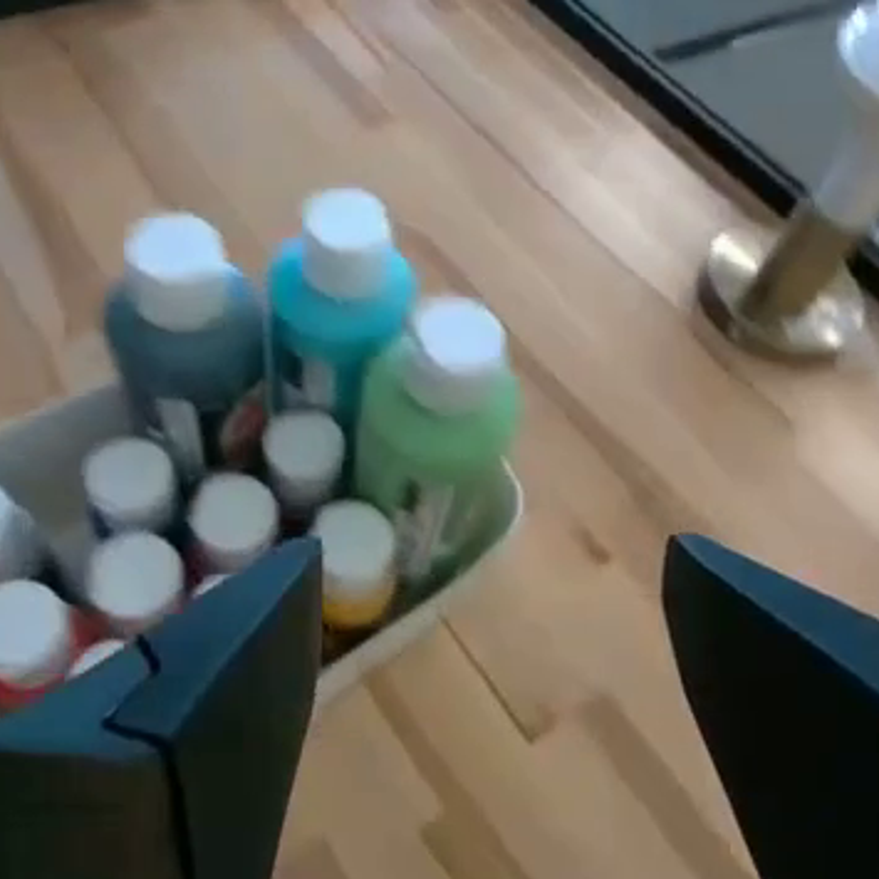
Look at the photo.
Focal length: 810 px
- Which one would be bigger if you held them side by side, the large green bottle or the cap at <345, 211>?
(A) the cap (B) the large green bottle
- (B)
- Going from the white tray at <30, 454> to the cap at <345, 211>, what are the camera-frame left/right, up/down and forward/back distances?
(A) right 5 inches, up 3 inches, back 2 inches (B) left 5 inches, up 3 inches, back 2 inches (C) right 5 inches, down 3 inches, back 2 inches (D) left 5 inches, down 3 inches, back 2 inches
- (A)
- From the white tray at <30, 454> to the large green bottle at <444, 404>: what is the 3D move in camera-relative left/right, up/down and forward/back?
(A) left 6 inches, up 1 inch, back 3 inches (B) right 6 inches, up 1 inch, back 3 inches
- (B)
